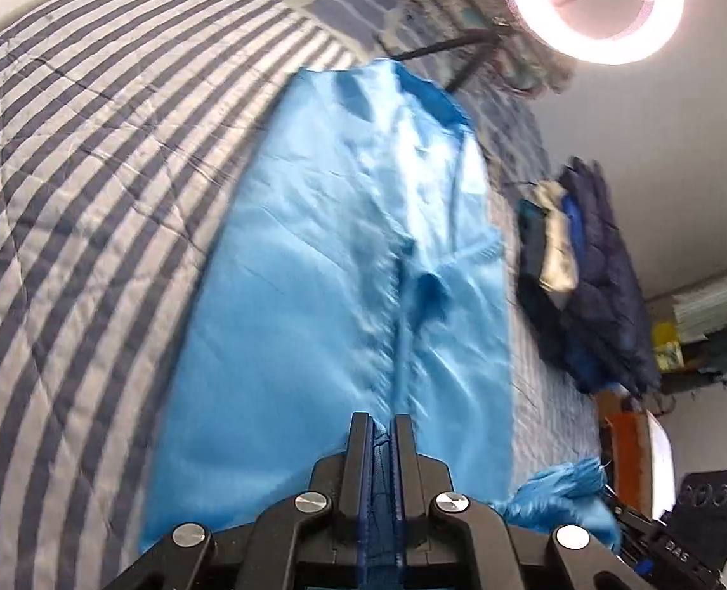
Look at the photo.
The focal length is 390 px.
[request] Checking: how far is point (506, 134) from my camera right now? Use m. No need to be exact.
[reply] 0.91 metres
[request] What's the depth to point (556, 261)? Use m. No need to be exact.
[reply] 0.50 metres
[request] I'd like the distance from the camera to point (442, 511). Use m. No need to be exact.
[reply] 0.07 metres
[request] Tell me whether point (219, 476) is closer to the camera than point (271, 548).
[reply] no
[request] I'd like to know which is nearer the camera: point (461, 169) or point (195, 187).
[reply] point (195, 187)
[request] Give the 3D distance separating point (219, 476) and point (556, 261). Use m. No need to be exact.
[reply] 0.50 metres
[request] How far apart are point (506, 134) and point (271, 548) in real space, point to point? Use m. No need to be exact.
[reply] 1.04 metres
